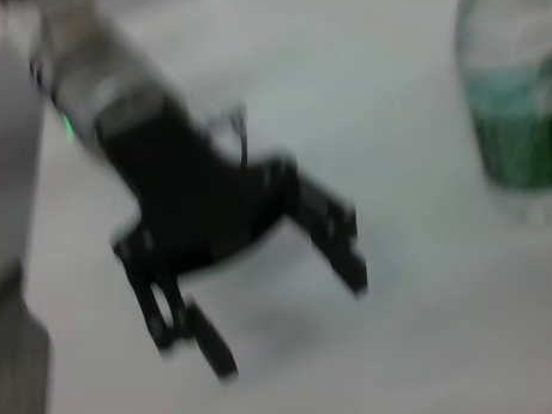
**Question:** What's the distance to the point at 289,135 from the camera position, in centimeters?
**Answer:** 58.4

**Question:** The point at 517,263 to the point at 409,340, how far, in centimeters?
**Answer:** 7.6

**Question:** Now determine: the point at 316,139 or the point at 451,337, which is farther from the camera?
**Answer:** point at 316,139

